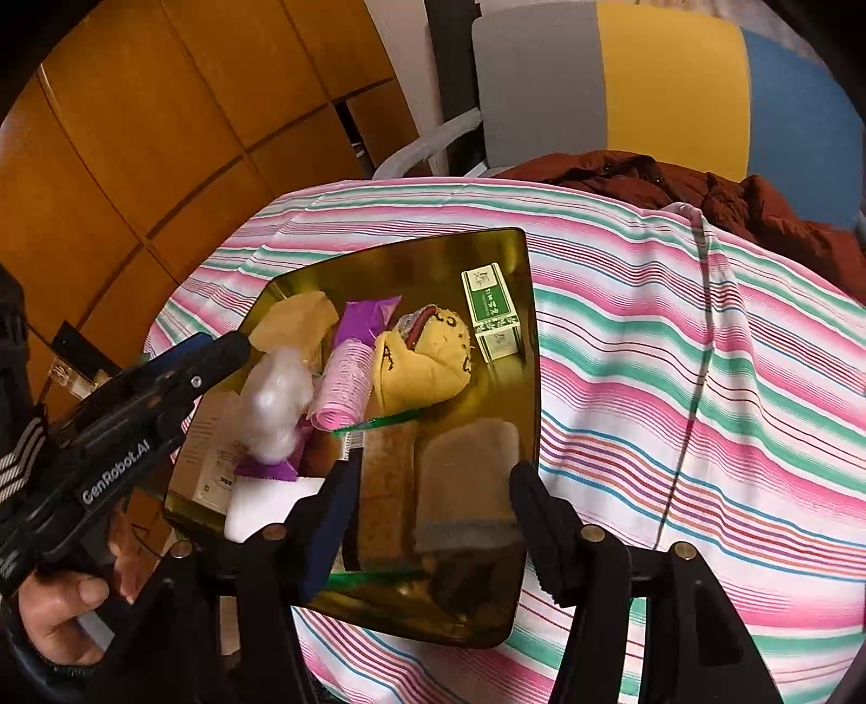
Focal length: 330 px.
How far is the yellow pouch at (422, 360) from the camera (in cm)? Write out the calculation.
Physical size ~ 6.9 cm
Opposite edges: (373, 378), (470, 343)
Size in pixels = sqrt((470 - 373)**2 + (378 - 343)**2) = 103 px
Depth = focal length * physical size / size in pixels = 330 * 6.9 / 103 = 22.1 cm
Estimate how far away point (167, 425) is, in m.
0.09
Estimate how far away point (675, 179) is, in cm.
47.9
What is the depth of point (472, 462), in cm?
16.0
